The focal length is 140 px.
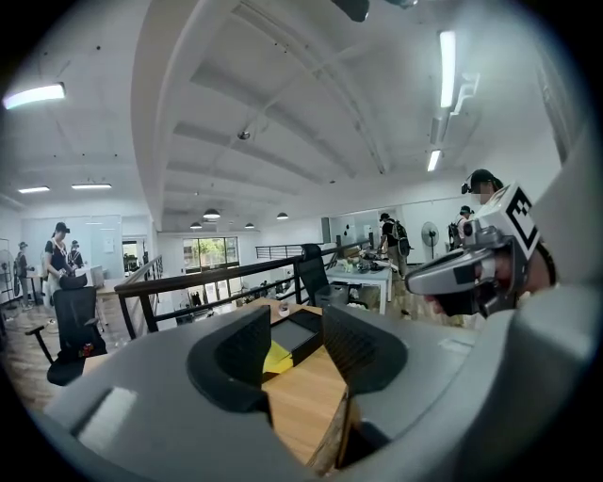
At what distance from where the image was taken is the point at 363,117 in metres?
2.15

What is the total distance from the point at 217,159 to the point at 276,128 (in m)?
2.03

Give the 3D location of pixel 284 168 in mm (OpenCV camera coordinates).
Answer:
(-518, -2369, 4450)

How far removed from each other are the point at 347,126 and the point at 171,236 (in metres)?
8.49

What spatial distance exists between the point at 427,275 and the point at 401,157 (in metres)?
5.55

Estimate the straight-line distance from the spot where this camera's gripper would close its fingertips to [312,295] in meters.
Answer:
1.33

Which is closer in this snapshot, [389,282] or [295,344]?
[295,344]

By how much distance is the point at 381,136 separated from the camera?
2.83 m

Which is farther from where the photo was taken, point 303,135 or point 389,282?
point 303,135

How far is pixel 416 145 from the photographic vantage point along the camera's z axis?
2.91 metres

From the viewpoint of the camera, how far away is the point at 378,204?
523.9 cm

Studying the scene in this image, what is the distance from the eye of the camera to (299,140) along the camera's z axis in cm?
328.1

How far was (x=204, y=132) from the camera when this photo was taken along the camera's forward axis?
7.816 ft

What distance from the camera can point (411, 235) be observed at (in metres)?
4.45

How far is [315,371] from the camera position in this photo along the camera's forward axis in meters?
0.40

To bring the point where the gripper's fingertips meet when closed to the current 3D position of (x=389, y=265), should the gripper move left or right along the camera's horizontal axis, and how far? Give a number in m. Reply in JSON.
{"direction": "right", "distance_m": 1.167}

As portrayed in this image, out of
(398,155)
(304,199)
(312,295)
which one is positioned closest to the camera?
(312,295)

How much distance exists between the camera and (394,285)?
2917mm

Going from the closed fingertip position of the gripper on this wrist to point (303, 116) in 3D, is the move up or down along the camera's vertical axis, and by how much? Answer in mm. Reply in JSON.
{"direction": "up", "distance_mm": 2610}

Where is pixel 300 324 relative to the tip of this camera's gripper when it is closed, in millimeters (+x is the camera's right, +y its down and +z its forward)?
(-6, 332, 479)

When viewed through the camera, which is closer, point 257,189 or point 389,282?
point 389,282

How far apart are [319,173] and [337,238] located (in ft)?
9.28

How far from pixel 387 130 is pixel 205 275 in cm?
430.7

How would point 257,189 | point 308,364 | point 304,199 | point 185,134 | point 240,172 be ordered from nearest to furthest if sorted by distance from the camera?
point 308,364 → point 185,134 → point 240,172 → point 257,189 → point 304,199

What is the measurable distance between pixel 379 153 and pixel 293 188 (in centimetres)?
417.8

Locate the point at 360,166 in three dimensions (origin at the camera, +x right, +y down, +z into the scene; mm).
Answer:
(2249, -2729, 4689)

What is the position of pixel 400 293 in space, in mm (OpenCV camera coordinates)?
(2123, 1128, 2511)
